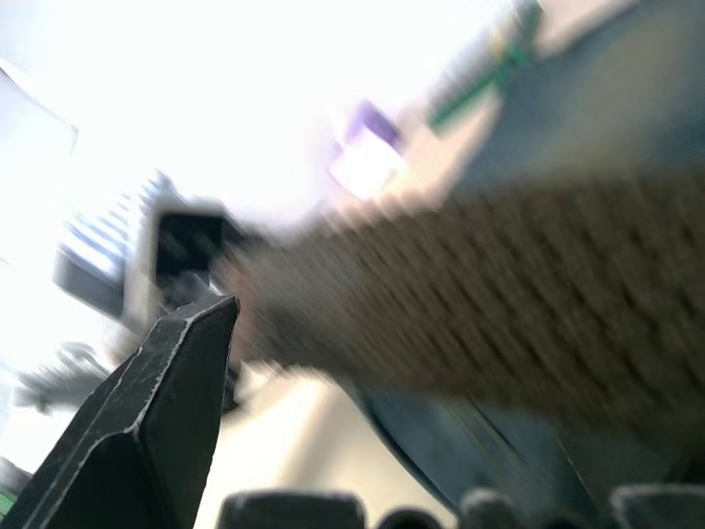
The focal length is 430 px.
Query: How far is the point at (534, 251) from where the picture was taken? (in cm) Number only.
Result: 7.3
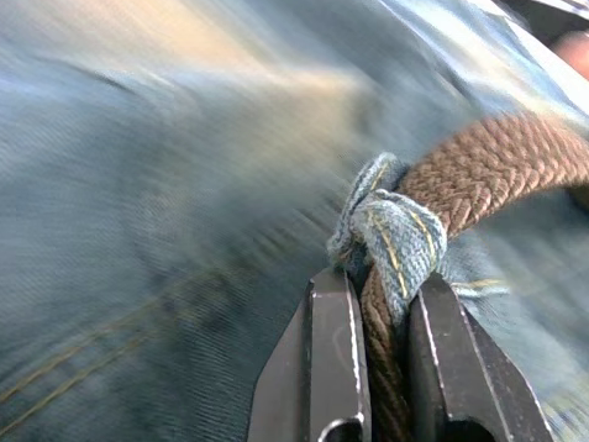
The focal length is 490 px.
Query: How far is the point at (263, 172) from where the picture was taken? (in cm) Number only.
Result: 17.4
